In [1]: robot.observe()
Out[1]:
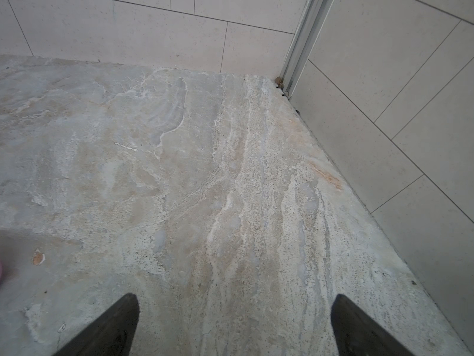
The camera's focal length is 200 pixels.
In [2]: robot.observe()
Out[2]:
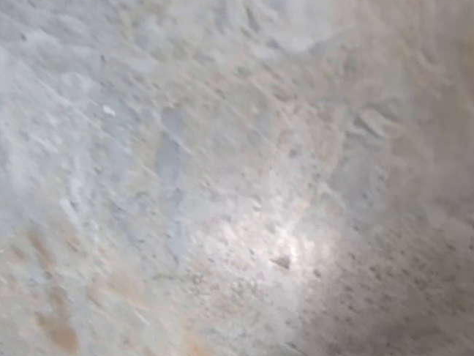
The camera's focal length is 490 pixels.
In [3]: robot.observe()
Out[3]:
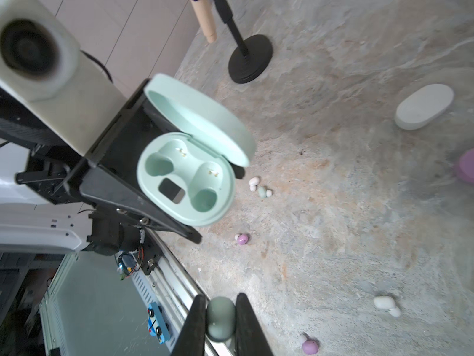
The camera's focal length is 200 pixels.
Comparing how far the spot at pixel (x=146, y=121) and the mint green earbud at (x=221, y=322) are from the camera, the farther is the spot at pixel (x=146, y=121).
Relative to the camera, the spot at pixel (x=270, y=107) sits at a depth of 45 centimetres.
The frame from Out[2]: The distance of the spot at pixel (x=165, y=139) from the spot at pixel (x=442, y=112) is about 5 centimetres.
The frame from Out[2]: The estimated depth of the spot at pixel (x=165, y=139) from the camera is 10 centimetres.
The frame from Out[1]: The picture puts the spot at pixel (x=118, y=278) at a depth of 15 centimetres.
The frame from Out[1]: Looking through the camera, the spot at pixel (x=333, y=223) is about 24 centimetres away.
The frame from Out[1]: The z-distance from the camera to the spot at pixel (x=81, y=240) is 16 centimetres.
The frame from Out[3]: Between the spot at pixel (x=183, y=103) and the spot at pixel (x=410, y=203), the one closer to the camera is the spot at pixel (x=183, y=103).
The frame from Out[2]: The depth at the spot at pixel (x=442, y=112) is 7 centimetres.
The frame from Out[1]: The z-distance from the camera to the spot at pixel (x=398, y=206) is 27 centimetres.
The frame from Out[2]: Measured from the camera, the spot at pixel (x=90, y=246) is 12 centimetres away.
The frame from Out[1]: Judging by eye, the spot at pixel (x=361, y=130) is 31 centimetres from the camera.
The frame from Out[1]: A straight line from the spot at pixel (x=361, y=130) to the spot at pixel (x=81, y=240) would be 37 centimetres long.
